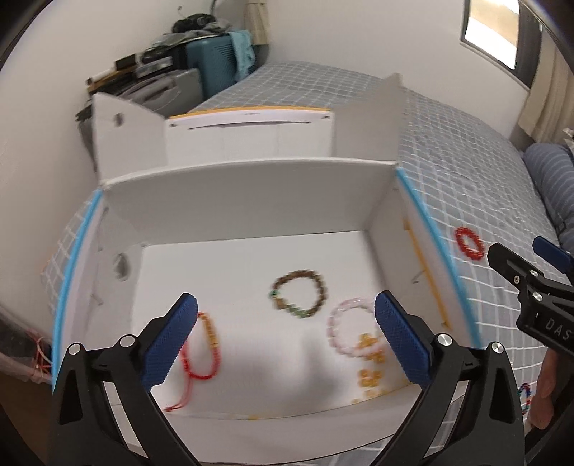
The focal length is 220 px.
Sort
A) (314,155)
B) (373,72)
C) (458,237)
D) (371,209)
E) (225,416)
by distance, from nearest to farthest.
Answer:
(225,416) < (371,209) < (458,237) < (314,155) < (373,72)

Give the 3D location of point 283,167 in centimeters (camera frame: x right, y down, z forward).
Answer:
(-0.2, -6.5, 20.6)

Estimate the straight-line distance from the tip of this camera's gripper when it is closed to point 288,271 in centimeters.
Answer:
13.2

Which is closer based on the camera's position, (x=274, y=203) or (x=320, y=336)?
(x=320, y=336)

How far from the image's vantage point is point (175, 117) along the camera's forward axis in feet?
1.173

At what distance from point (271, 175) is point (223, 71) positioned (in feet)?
2.718

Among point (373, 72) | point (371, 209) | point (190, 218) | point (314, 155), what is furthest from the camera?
point (373, 72)

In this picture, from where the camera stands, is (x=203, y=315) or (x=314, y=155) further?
(x=314, y=155)

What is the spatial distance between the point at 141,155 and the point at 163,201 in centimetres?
12.9

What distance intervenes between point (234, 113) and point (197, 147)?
0.098 metres

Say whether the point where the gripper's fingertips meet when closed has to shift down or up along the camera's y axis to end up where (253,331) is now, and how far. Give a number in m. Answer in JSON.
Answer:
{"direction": "down", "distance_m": 0.068}

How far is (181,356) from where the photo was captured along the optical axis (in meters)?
0.195

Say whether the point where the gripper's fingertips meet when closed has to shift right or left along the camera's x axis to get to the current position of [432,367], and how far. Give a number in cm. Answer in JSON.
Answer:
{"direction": "right", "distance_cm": 5.2}

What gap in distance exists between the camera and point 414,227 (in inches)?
7.57

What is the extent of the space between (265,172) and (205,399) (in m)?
0.242

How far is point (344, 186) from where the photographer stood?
23.3 cm

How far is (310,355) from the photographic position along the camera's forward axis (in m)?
0.206

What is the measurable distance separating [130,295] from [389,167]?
0.341 meters

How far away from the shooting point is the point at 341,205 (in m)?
0.258

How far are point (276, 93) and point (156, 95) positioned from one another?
0.431 m

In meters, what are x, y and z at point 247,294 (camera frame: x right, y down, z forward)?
(-0.043, 0.068, 0.243)

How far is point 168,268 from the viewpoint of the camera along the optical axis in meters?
0.255

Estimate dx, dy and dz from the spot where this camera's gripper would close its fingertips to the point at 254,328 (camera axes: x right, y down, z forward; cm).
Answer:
(-3.2, 6.5, 9.1)

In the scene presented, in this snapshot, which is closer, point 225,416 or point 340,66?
point 225,416

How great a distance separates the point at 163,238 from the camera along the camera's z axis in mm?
266

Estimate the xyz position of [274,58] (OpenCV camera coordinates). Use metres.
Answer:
(-0.061, -0.970, 0.919)

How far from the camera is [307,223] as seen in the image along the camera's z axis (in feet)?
0.915
